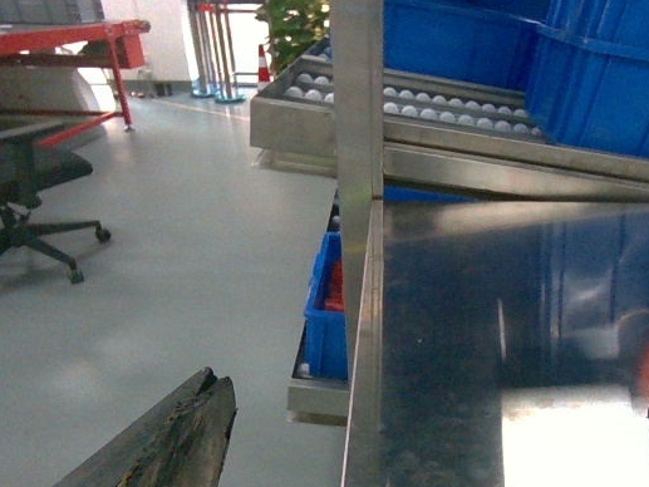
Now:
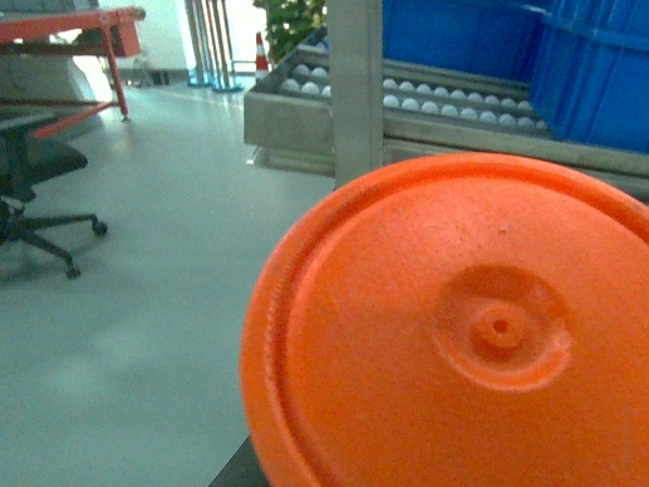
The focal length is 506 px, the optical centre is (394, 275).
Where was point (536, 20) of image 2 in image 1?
[531, 31]
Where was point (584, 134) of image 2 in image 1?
[576, 139]
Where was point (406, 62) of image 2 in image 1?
[405, 71]
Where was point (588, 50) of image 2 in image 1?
[579, 59]
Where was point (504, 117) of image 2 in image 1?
[500, 123]
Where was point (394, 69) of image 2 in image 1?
[394, 78]
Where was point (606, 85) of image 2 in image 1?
[597, 92]
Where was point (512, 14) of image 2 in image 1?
[508, 25]
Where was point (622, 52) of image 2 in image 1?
[611, 59]
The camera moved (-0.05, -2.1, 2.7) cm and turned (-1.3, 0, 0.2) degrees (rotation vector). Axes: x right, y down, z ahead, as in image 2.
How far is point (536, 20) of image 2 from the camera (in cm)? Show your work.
Same point in image 1: (531, 31)
Lens distortion: small
Corrected for the turn = (531, 31) rotated by (1.3, 0, -0.2) degrees = (532, 16)
Parallax in x = 532 − 536 = -4 px, too small to triangulate
Depth by eye ≈ 109.1 cm
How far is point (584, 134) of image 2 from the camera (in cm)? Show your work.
Same point in image 1: (576, 139)
Lens distortion: small
Corrected for the turn = (576, 139) rotated by (1.3, 0, -0.2) degrees = (577, 126)
Parallax in y = 126 − 134 = -8 px, too small to triangulate
Depth by eye ≈ 77.0 cm
